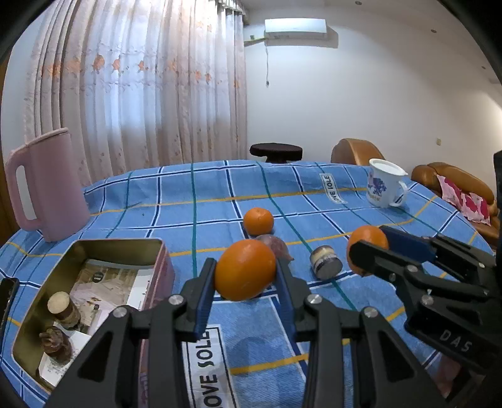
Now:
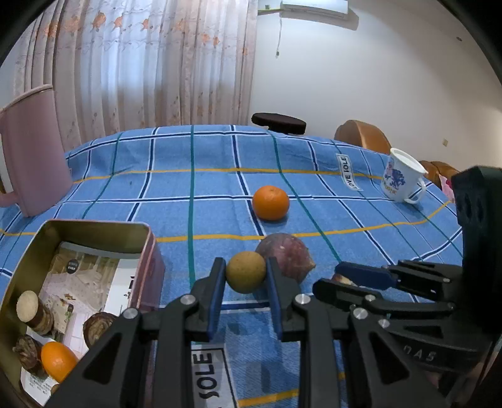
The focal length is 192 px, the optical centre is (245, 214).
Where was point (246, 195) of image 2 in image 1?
[239, 218]
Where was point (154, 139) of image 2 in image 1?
[160, 177]
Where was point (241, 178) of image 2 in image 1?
[235, 205]
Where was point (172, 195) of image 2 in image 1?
[179, 222]
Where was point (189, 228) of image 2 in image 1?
[193, 245]
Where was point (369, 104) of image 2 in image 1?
[360, 119]
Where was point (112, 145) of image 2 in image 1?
[124, 183]
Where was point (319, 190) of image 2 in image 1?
[304, 207]
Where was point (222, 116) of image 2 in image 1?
[221, 150]
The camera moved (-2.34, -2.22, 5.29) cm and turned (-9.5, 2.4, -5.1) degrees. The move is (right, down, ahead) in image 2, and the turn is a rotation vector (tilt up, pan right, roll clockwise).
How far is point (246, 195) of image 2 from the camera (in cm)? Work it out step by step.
In image 1: (239, 218)
Lens distortion: small
Corrected for the turn = (239, 218) rotated by (9.5, -2.4, 5.1) degrees = (232, 185)
Parallax in x = 232 - 246 = -14 px
Pixels from centre = 232 - 245 = -13 px
Depth = (focal length * move right - pixels from centre * move ahead) / parallax = (192 * (-2.34) - (-13) * 5.29) / (-14) = (-449.28 - (-68.77)) / (-14) = -380.51 / (-14) = 27.2 cm
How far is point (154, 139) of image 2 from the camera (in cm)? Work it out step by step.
In image 1: (160, 177)
Lens distortion: too large to triangulate
Estimated depth ≈ 31.1 cm
